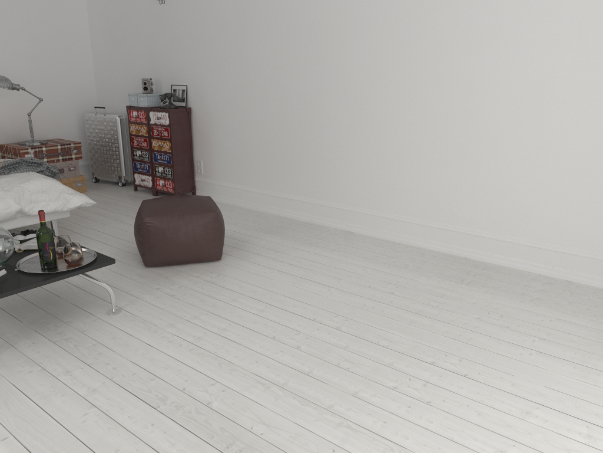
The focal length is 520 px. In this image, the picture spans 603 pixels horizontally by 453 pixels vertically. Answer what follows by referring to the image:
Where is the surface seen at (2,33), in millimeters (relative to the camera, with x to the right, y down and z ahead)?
(-3157, -2031, 5516)

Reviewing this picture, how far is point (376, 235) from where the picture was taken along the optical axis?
167 inches

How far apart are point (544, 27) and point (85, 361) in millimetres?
3158

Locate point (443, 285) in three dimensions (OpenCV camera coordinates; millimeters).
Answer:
(896, 373, 3290)

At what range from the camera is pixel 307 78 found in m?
4.35

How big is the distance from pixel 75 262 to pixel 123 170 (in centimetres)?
348

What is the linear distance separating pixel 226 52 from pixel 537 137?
290 cm

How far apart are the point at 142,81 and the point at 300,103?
1.99 m

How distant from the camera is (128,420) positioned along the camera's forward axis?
2.03m

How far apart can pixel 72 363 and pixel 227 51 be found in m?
3.35

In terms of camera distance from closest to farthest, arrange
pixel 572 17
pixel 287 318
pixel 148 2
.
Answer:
pixel 287 318 < pixel 572 17 < pixel 148 2

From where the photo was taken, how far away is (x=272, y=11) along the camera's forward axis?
4427 mm

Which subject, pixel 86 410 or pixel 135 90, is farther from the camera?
pixel 135 90

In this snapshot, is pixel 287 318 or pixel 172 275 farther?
pixel 172 275

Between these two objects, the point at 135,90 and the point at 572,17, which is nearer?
the point at 572,17

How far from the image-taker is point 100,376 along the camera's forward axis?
2.32 meters

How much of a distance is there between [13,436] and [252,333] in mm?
1132

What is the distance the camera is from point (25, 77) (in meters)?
5.77

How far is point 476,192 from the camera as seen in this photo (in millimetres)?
3651

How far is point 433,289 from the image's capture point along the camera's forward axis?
3.24 meters

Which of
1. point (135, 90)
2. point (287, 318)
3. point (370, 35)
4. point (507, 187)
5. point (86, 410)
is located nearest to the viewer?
point (86, 410)

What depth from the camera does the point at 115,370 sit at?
7.75ft

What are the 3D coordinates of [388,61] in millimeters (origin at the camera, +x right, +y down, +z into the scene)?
(641, -1214, 3853)
